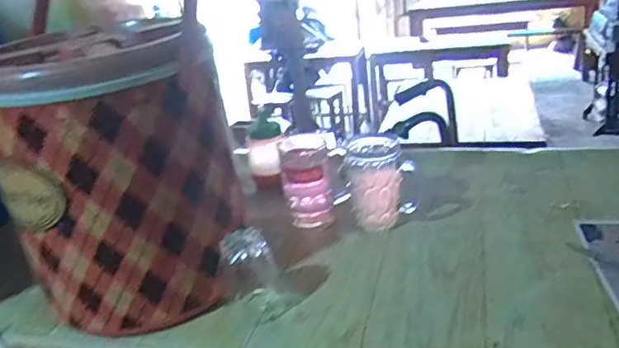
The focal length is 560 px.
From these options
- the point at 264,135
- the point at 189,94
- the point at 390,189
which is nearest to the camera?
the point at 189,94

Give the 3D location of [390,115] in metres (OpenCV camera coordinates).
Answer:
(0.270, -0.193, 1.867)

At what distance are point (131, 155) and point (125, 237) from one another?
9.2cm

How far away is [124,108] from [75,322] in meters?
0.275

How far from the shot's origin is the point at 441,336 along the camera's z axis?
58.7cm

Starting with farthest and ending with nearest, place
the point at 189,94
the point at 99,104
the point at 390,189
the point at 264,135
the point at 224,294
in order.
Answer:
the point at 264,135 > the point at 390,189 > the point at 224,294 > the point at 189,94 > the point at 99,104

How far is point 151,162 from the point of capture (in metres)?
0.579

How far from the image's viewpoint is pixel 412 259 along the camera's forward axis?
2.421 ft

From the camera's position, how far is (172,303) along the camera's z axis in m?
0.635

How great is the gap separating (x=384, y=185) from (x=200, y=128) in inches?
10.66

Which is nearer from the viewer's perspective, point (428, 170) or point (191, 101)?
point (191, 101)

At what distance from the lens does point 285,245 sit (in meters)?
0.813

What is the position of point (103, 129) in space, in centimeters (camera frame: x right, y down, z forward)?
(-20.0, -4.3, 54.6)

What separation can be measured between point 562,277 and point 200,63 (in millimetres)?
477

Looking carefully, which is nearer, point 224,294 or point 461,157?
point 224,294

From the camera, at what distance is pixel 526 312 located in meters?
0.600

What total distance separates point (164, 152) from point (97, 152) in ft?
0.216

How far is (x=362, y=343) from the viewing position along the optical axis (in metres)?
0.597

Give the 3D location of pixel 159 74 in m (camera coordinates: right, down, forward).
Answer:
(-0.150, -0.099, 0.561)

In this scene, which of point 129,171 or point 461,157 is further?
point 461,157

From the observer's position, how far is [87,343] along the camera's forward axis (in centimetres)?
65.4

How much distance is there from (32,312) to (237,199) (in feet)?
0.975

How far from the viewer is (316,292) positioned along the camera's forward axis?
0.686 metres
